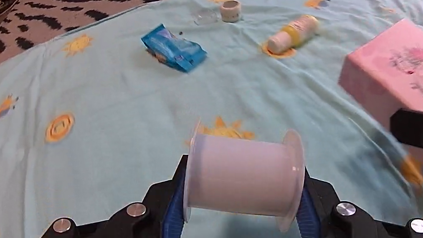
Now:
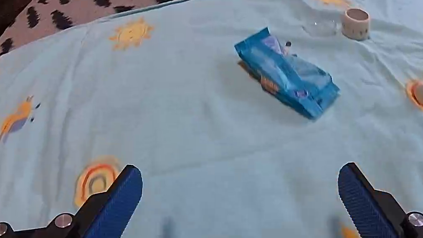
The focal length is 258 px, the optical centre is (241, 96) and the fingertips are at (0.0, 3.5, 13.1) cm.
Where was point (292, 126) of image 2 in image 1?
[174, 77]
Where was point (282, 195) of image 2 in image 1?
[162, 113]
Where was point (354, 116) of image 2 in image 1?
[216, 67]
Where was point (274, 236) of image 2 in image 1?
[156, 133]
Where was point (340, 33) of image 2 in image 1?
[220, 20]
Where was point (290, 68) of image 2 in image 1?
[174, 45]
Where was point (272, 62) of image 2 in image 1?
[163, 44]
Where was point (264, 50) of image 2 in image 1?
[158, 38]
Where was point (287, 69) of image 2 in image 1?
[172, 46]
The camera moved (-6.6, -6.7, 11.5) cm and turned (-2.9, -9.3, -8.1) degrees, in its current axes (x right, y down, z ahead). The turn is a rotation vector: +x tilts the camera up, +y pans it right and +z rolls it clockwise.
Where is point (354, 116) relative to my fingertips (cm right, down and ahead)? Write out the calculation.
Same point in image 1: (216, 67)
Lens distortion: too large to triangulate
Depth ~ 19.5 cm
Right of the camera ~ 9.2 cm
Down from the camera ~ 1.6 cm
From the fingertips = (right, down, depth) - fingertips = (9.2, 1.6, 19.5) - (0.0, 3.5, 13.1) = (9.2, -1.9, 6.4) cm
Would the fingertips close on that exact spot? no
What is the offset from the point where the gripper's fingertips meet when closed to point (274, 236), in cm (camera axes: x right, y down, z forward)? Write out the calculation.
Same point in image 1: (156, 133)
Lens distortion: too large to triangulate
Depth ~ 13.4 cm
Right of the camera ~ 1.9 cm
Down from the camera ~ 8.1 cm
From the fingertips = (right, down, depth) - fingertips = (1.9, 8.1, 13.4) - (0.0, 3.5, 13.1) = (1.9, 4.6, 0.3) cm
Would the fingertips close on that exact spot? no
